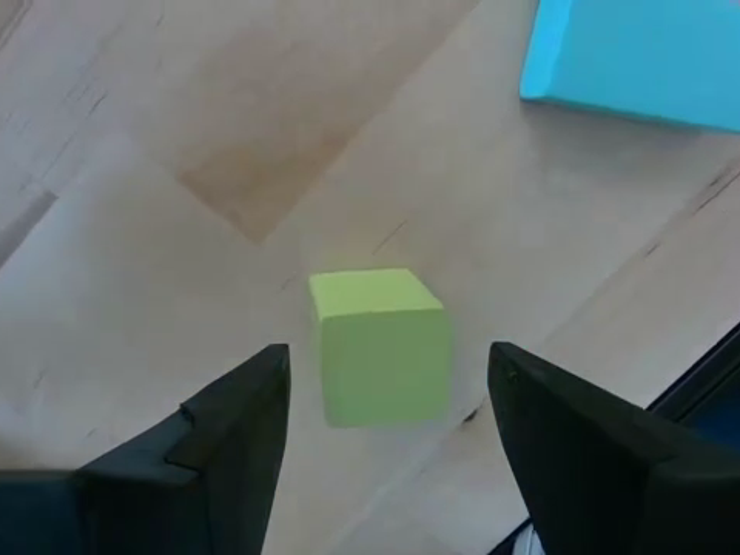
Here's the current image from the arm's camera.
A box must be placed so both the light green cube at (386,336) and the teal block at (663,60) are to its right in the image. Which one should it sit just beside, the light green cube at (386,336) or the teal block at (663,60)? the light green cube
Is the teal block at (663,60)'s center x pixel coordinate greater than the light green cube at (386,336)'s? yes
